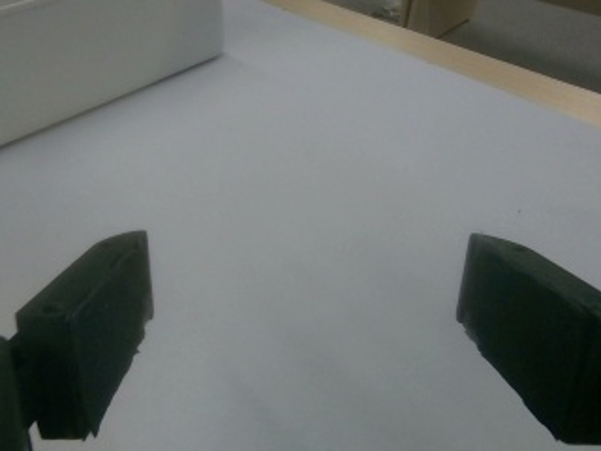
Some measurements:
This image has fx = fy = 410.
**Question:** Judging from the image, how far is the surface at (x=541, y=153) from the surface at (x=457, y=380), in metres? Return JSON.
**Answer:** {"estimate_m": 0.200}

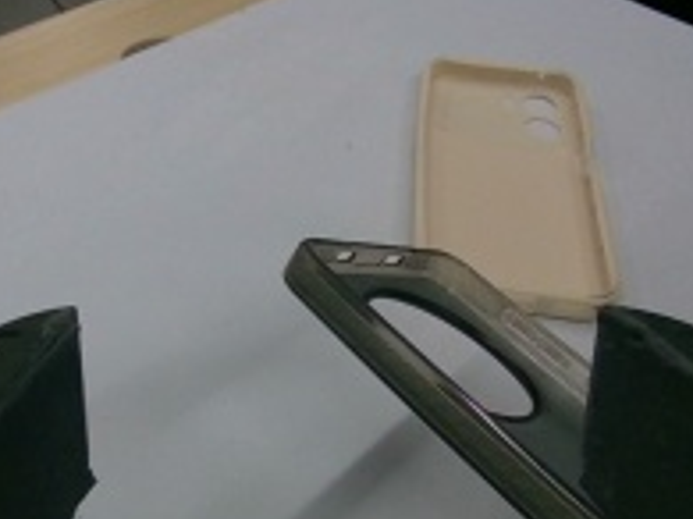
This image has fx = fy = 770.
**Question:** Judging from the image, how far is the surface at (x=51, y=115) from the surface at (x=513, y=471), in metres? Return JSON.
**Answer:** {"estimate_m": 0.303}

